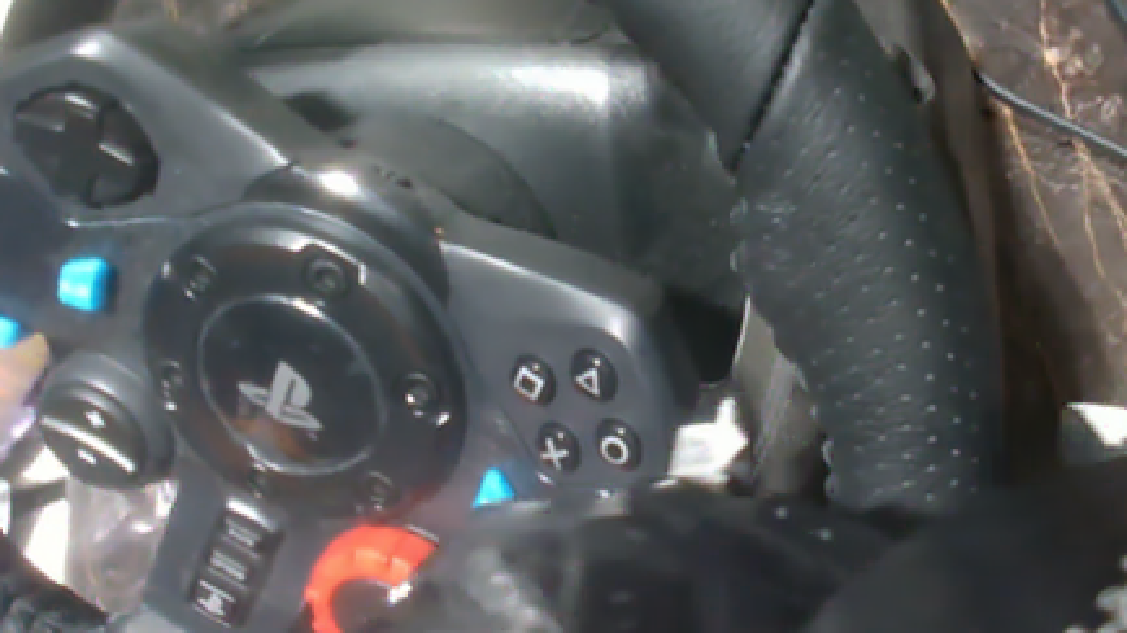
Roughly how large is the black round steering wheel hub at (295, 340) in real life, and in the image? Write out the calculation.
True span ≈ 6.7 cm
Endpoints: (239, 208), (367, 509)
Span in the image = √((367 − 239)² + (509 − 208)²) = 327 px
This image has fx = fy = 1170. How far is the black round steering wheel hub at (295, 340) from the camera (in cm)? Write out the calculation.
Depth = focal length × true span ÷ span in the image = 1170 × 6.7 ÷ 327 = 24.0 cm
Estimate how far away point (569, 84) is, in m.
0.27
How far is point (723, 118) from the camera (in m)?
0.17
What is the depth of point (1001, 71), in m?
0.41
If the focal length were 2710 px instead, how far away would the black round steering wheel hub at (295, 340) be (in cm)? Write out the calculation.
Depth = focal length × true span ÷ span in the image = 2710 × 6.7 ÷ 327 = 55.5 cm
